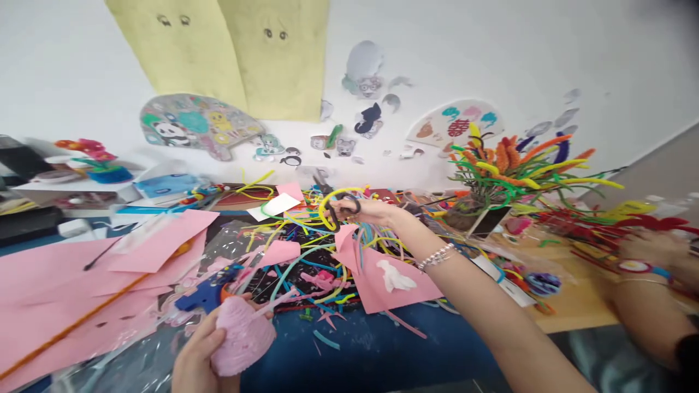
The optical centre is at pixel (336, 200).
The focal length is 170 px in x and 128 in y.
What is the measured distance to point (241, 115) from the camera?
18.70 inches

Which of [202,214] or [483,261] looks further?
[202,214]

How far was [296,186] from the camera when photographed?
22.77 inches

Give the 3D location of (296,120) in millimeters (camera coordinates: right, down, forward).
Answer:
(-117, -309, 500)

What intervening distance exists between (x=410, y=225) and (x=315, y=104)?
481 millimetres

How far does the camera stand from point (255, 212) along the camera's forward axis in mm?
502

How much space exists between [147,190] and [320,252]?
531 millimetres

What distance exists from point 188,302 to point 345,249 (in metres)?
0.290

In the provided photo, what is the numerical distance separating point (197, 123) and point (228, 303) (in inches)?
23.20

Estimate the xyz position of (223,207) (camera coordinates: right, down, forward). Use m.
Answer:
(-0.350, 0.029, 0.534)

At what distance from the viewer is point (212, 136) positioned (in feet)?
1.678

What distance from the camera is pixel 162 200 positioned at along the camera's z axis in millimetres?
495

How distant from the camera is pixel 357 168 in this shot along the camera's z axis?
25.42 inches

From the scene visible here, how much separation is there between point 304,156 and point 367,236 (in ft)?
1.321

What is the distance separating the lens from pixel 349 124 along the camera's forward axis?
52.5 cm

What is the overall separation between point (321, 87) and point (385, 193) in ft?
1.606

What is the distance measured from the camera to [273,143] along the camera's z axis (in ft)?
1.806

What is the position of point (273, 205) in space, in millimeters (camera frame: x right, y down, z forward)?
(-191, 21, 522)

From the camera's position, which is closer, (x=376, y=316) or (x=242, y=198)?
(x=376, y=316)

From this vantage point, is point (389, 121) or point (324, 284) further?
point (389, 121)

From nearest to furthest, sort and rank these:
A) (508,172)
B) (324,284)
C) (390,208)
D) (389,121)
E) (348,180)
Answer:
(390,208) → (324,284) → (508,172) → (389,121) → (348,180)

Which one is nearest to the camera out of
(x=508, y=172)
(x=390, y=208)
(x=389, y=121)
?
(x=390, y=208)

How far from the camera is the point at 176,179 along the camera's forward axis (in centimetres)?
52.5
